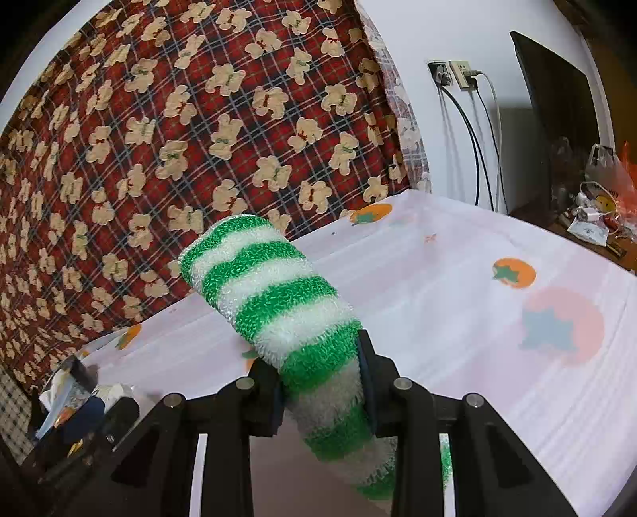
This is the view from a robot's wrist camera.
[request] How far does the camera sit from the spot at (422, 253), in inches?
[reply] 11.4 inches from the camera.
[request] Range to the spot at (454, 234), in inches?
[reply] That's 11.6 inches.
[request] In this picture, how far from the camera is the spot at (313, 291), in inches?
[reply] 4.3 inches or so.
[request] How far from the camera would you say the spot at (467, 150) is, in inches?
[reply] Looks like 20.1 inches.
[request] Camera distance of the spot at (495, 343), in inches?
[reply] The depth is 5.9 inches.
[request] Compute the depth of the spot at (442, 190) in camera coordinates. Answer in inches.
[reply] I'd say 21.6 inches.
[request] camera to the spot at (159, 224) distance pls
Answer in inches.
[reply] Depth: 15.0 inches.
